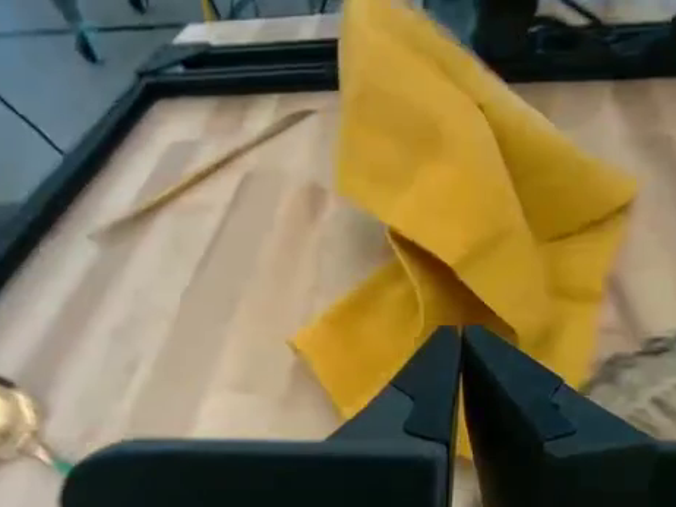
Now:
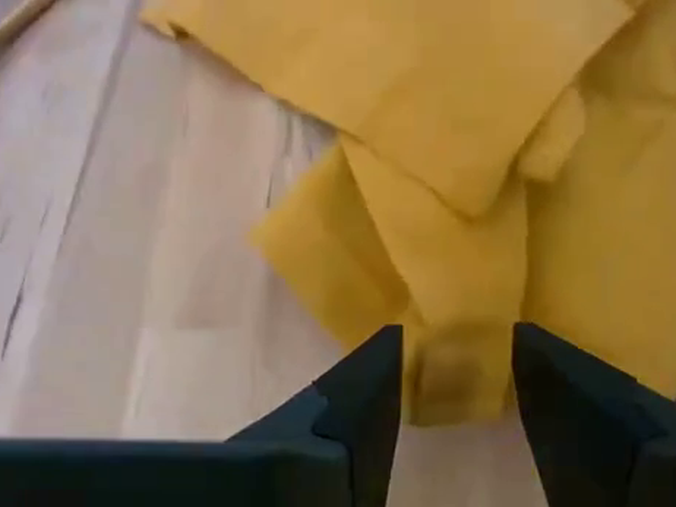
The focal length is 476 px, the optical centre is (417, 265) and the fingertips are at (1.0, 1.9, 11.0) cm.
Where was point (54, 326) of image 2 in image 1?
[153, 387]
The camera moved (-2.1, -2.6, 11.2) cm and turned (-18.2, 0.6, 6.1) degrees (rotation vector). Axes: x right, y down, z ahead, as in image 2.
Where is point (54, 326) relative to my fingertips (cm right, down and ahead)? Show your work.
Match in image 1: (153, 387)
Lens distortion: small
With the camera's turn undone = (153, 387) rotated by (18.2, -0.6, -6.1) degrees = (163, 260)
Disparity in x = 163 - 54 = 109 px
Pixels from centre = 163 - 417 = -254 px
Depth = (focal length × move right - pixels from centre × move ahead) / disparity = (476 × (-2.1) - (-254) × 11.2) / 109 = (-999.6 - (-2844.8)) / 109 = 1845.2 / 109 = 16.9 cm
Right of the camera ≈ -13.1 cm
Down from the camera ≈ 2.2 cm
Offset = (right, down, depth) - fingertips = (-13.1, 2.2, 16.9) - (1.0, 1.9, 11.0) = (-14.1, 0.3, 5.9) cm
Between the fingers? no
